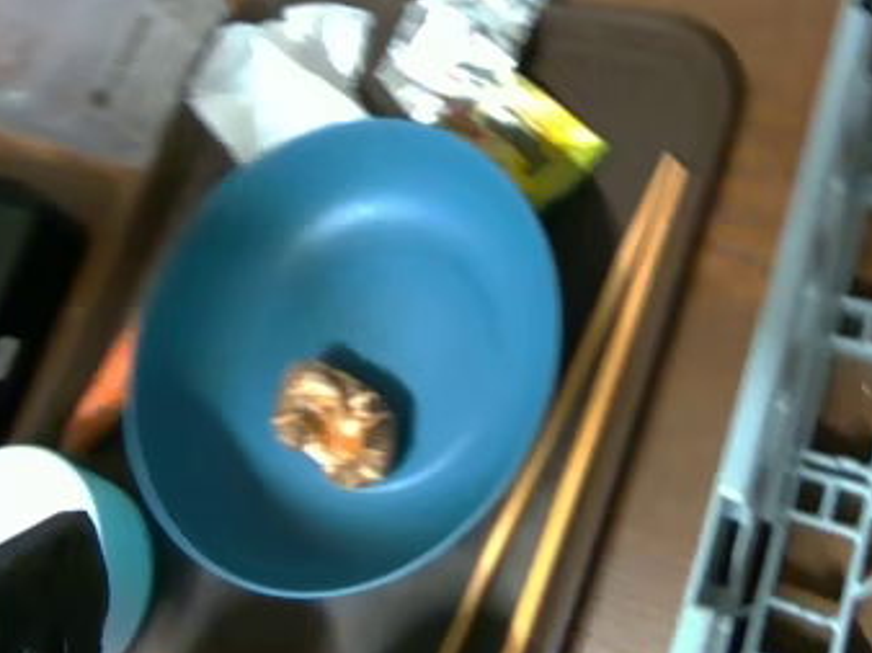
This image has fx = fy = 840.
Estimate the distance between the fingertips and the black tray at column 630, row 65. -> 13.1in
Going 6.7in along the direction the fingers point: short of the cup at column 16, row 483 still? -> yep
How far do the fingertips need to slide left or right to match up with the cup at column 16, row 483? -> 9.9in left
